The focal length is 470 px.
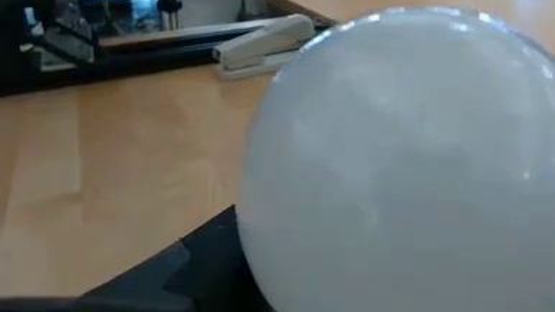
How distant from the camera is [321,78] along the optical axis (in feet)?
0.223

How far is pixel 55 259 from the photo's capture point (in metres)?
0.268

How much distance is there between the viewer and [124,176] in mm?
335

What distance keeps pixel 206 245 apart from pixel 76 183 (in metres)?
0.280

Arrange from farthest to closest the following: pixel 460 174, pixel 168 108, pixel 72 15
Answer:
pixel 72 15
pixel 168 108
pixel 460 174

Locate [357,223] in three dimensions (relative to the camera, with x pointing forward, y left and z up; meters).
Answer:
(0.062, -0.011, -0.009)

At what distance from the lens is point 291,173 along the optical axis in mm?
67

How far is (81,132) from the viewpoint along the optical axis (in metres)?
0.394

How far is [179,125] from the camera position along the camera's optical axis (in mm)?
399

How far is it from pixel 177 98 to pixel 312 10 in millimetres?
369

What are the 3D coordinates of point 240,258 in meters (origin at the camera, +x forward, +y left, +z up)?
(0.077, 0.005, -0.016)

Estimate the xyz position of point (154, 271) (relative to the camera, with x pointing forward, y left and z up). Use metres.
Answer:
(0.070, 0.017, -0.016)

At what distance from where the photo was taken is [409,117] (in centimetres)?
6.0

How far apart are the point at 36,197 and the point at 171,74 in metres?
0.221

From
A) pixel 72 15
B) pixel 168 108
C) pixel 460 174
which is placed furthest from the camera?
pixel 72 15

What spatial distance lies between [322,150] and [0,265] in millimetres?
256

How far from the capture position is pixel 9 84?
46.9 cm

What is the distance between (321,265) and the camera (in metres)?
0.065

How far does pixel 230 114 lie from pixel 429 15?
350mm

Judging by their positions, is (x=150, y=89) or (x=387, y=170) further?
(x=150, y=89)

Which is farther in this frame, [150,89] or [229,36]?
[229,36]

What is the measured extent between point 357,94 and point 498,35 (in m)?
0.024

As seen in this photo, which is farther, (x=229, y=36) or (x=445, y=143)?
(x=229, y=36)
